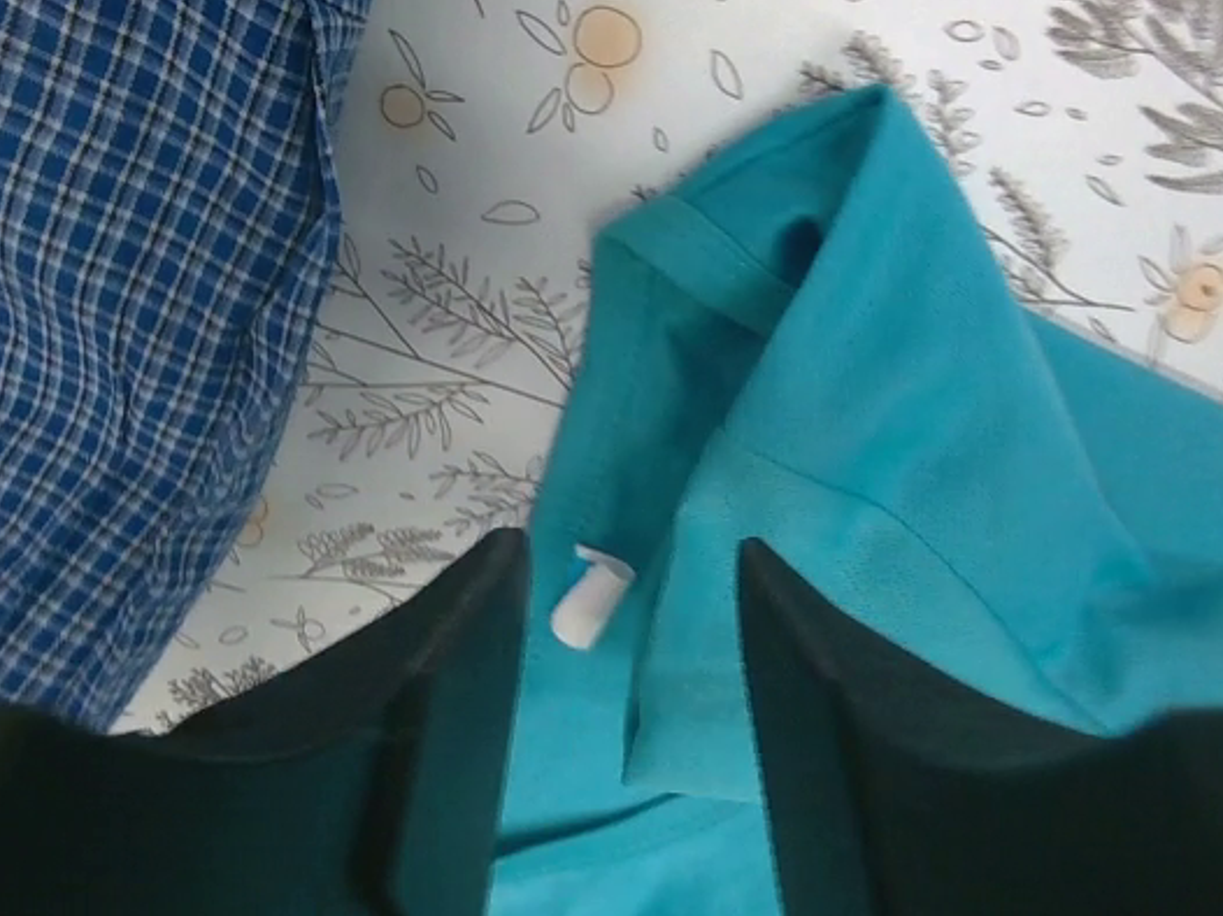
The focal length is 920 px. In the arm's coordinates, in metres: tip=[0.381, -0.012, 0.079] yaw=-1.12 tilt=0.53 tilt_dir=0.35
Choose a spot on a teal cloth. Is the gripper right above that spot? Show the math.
Teal cloth: at (819, 377)
Where the gripper would land: (612, 435)
Error right in the image ≈ 0.040 m
Error up in the image ≈ 0.020 m
Image right, in the arm's axes = (cos(yaw), sin(yaw)) = (cos(-1.12), sin(-1.12)) = (0.436, -0.900)
Image up, in the arm's axes = (-sin(yaw), cos(yaw)) = (0.900, 0.436)
Move = error right × image right + error up × image up = 0.040 × (0.436, -0.900) + 0.020 × (0.900, 0.436) = (0.035, -0.027) m
Target = tip + move = (0.381, -0.012) + (0.035, -0.027) = (0.416, -0.039) m
Length of the move = √(0.035² + (-0.027)²) = 0.044 m
Lined up (within 0.02 m)? 0.044 ≥ 0.02, so no
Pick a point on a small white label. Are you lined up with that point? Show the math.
Small white label: at (582, 617)
Where the gripper would land: (612, 435)
Error right in the image ≈ -0.008 m
Error up in the image ≈ -0.044 m
Image right, in the arm's axes = (cos(yaw), sin(yaw)) = (cos(-1.12), sin(-1.12)) = (0.436, -0.900)
Image up, in the arm's axes = (-sin(yaw), cos(yaw)) = (0.900, 0.436)
Move = error right × image right + error up × image up = -0.008 × (0.436, -0.900) + (-0.044) × (0.900, 0.436) = (-0.043, -0.012) m
Target = tip + move = (0.381, -0.012) + (-0.043, -0.012) = (0.338, -0.024) m
Length of the move = √((-0.043)² + (-0.012)²) = 0.045 m
Lined up (within 0.02 m)? 0.045 ≥ 0.02, so no
